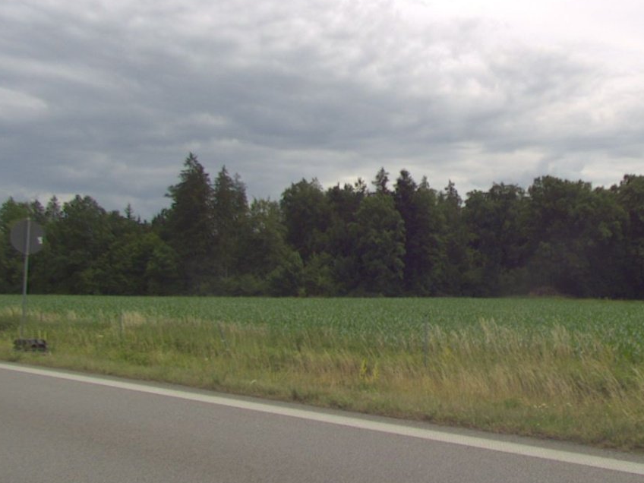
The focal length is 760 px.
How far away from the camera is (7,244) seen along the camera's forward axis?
40.3 ft

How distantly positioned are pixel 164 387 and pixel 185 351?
1064 cm

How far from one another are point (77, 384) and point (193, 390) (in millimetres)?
2260

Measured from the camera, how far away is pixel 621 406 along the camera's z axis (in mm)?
10532

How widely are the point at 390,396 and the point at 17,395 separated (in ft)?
18.9

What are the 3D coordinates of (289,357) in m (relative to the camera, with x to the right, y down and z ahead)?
(-0.71, 2.78, 18.87)

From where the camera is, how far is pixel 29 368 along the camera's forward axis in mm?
15009

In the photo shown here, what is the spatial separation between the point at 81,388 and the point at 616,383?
8435 mm

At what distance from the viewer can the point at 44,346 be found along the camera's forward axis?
17566 millimetres

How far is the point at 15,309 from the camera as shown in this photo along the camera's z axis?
11.8 metres

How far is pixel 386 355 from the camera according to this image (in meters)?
19.6

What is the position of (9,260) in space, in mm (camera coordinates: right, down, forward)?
(-4635, 295, 12312)

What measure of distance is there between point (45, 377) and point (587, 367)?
10.3 meters

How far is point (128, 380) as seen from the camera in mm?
12283

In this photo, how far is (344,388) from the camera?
13342mm

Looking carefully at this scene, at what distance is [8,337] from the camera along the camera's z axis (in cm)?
1224

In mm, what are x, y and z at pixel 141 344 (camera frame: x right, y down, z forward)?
(-5268, 3029, 23746)

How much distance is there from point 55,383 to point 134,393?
2281 millimetres
